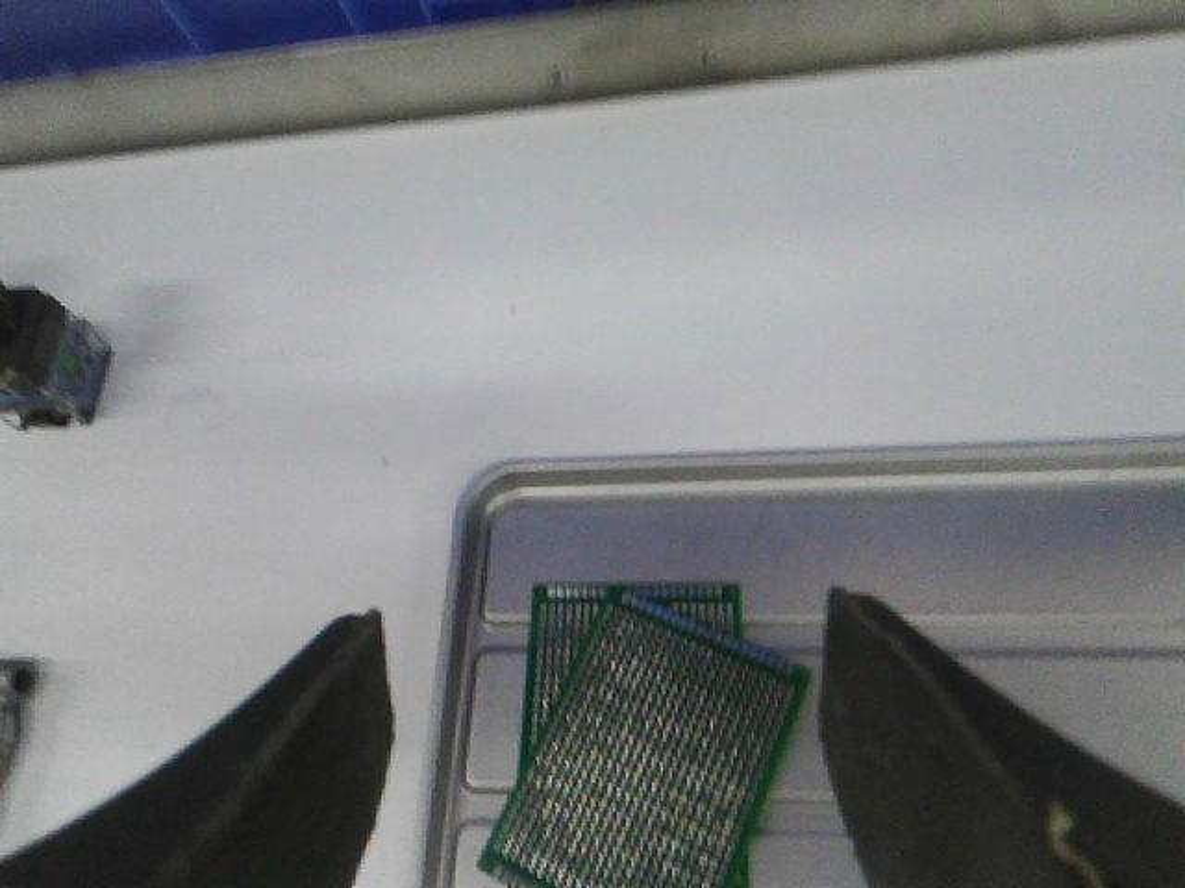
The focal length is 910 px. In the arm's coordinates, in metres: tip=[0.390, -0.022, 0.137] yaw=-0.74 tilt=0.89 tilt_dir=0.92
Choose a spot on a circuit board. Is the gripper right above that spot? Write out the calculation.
Circuit board: pixel (645, 766)
Where the gripper would land: (670, 816)
Offset right in the picture ≈ -0.006 m
Offset up in the picture ≈ 0.012 m
Picture right, in the arm's axes = (cos(yaw), sin(yaw)) = (cos(-0.74), sin(-0.74)) = (0.738, -0.674)
Picture up, in the arm's axes = (-sin(yaw), cos(yaw)) = (0.674, 0.738)
Move = offset right · picture right + offset up · picture up = -0.006 · (0.738, -0.674) + 0.012 · (0.674, 0.738) = (0.004, 0.013) m
Target = tip + move = (0.390, -0.022) + (0.004, 0.013) = (0.394, -0.009) m
Distance to move = √(0.004² + 0.013²) = 0.014 m
Lined up (within 0.02 m)? 0.014 < 0.02, so yes
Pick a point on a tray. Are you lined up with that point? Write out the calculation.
Tray: pixel (741, 478)
Where the gripper would land: (670, 816)
Offset right in the picture ≈ 0.027 m
Offset up in the picture ≈ 0.092 m
Picture right, in the arm's axes = (cos(yaw), sin(yaw)) = (cos(-0.74), sin(-0.74)) = (0.738, -0.674)
Picture up, in the arm's axes = (-sin(yaw), cos(yaw)) = (0.674, 0.738)
Move = offset right · picture right + offset up · picture up = 0.027 · (0.738, -0.674) + 0.092 · (0.674, 0.738) = (0.082, 0.050) m
Target = tip + move = (0.390, -0.022) + (0.082, 0.050) = (0.472, 0.028) m
Distance to move = √(0.082² + 0.050²) = 0.096 m
Lined up (within 0.02 m)? 0.096 ≥ 0.02, so no
